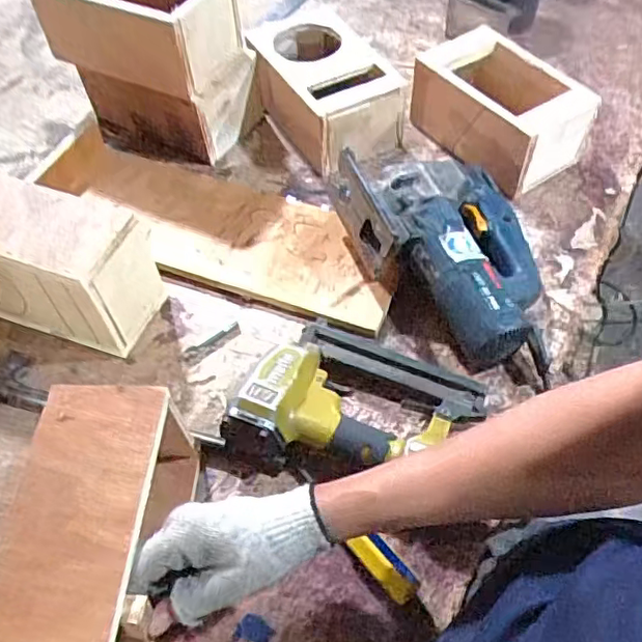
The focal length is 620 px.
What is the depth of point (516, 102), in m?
0.721
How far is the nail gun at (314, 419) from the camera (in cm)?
55.4
